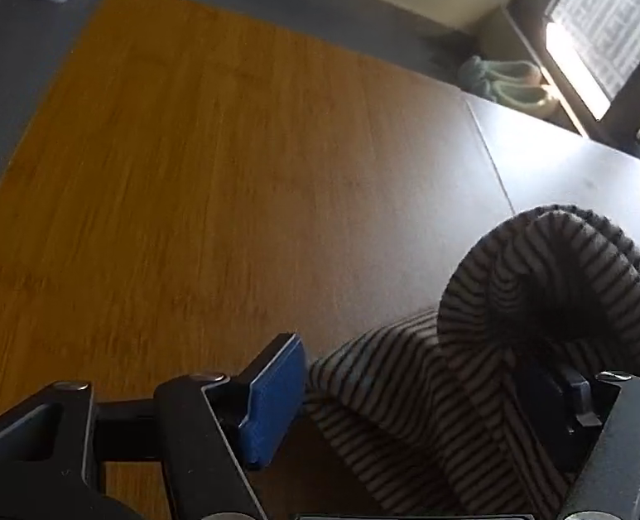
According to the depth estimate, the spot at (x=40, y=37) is 1.2 meters from the camera.
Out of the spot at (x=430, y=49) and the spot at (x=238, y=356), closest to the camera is the spot at (x=238, y=356).
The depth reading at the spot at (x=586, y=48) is 1.7 meters.
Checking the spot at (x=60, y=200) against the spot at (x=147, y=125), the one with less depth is the spot at (x=60, y=200).
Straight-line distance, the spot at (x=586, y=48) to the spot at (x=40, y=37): 1.5 meters.
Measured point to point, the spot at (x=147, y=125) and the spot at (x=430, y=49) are 1.8 meters apart.
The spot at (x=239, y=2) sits 1.7 meters from the camera.
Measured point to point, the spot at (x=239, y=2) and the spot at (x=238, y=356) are 1.7 meters apart.
